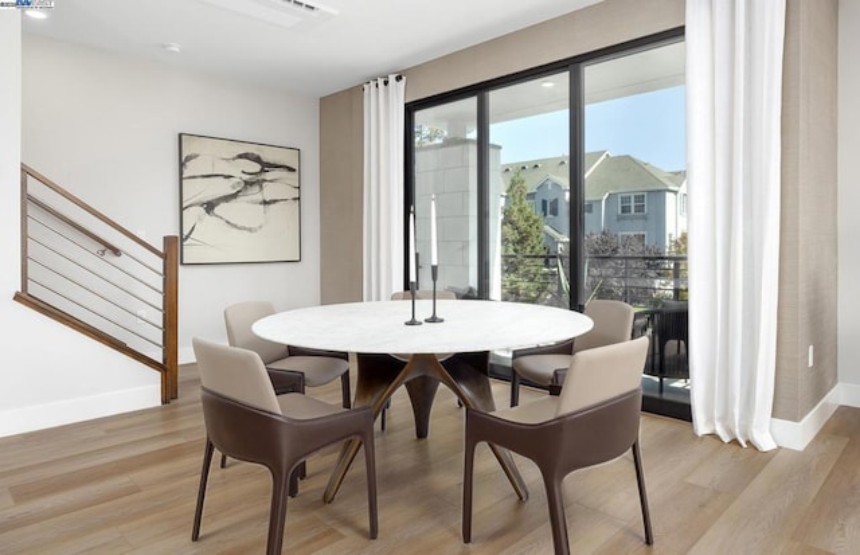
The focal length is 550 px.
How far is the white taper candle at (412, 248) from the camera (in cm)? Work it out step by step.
Edges: (412, 205), (413, 282)
Real size ≈ 31.4 cm
Apparent size = sqrt((413 - 412)^2 + (282 - 205)^2) = 77 px
Distance from the camera = focal length * real size / apparent size = 550 * 31.4 / 77 = 224.3 cm
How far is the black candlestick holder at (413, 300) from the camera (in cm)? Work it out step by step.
Edges: (415, 280), (409, 326)
Real size ≈ 19.4 cm
Apparent size = sqrt((415 - 409)^2 + (326 - 280)^2) = 46 px
Distance from the camera = focal length * real size / apparent size = 550 * 19.4 / 46 = 232.0 cm
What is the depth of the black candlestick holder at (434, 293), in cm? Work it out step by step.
Edges: (434, 264), (434, 323)
Real size ≈ 25.5 cm
Apparent size = 323 - 264 = 59 px
Distance from the camera = focal length * real size / apparent size = 550 * 25.5 / 59 = 237.7 cm
